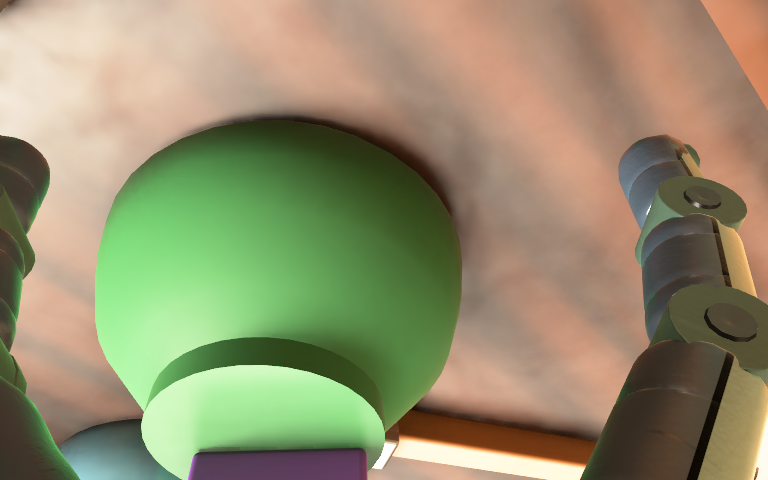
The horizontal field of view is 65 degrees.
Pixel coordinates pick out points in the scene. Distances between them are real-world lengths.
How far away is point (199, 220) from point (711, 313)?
0.374ft

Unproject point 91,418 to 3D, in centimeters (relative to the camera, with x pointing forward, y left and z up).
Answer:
(25.2, 12.1, -7.4)

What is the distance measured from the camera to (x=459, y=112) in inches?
6.56

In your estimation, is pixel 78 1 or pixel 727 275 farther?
pixel 78 1

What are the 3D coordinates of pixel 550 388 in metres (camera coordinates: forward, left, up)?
(0.248, -0.068, -0.061)

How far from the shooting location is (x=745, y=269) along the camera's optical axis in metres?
0.068

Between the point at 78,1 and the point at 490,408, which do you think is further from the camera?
the point at 490,408

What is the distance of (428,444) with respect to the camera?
0.245 meters

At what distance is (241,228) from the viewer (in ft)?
0.468

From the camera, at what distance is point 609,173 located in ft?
0.594

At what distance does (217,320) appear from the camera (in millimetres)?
140

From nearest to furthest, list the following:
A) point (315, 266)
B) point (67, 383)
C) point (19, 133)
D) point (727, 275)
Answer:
1. point (727, 275)
2. point (315, 266)
3. point (19, 133)
4. point (67, 383)

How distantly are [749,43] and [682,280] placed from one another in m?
0.122

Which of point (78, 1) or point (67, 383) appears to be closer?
point (78, 1)

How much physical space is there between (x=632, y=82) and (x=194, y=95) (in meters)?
0.117

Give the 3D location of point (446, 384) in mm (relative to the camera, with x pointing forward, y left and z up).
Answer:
(244, -25, -58)

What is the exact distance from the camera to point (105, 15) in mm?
147

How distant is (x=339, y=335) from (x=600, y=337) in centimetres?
12.6

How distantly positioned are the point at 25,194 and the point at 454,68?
10.9 centimetres

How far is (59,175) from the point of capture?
0.176 m

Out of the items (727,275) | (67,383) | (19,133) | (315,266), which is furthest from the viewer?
(67,383)

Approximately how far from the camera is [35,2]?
5.69 inches

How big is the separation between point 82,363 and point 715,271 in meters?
0.226
